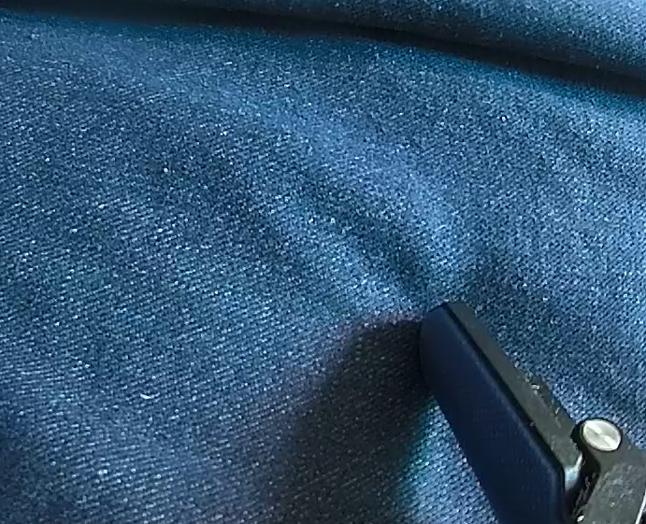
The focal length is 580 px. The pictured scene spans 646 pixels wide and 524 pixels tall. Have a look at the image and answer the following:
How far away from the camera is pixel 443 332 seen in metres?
0.106

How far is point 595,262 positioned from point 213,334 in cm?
9.1

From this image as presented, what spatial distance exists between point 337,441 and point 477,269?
4.7 centimetres

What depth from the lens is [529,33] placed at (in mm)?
143

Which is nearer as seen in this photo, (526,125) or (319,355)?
(319,355)

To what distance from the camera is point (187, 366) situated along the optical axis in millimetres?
102

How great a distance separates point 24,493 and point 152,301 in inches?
1.72

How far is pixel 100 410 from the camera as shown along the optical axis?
3.73 inches

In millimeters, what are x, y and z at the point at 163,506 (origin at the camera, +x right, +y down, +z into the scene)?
(-25, 44, 91)

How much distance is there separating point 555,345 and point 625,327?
22 millimetres

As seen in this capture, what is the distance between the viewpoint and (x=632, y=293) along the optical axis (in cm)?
12.7

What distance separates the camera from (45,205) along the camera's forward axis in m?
0.106

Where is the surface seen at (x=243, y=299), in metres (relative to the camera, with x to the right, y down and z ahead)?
(-0.015, 0.007, 0.109)

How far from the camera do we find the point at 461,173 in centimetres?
13.1

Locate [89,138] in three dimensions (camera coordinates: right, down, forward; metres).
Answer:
(-0.050, -0.026, 0.113)

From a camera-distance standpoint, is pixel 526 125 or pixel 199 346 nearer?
pixel 199 346

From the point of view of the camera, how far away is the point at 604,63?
15.0cm

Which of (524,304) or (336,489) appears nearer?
(336,489)

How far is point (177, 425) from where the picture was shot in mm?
97

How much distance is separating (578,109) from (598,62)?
0.020m

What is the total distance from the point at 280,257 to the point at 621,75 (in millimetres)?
124
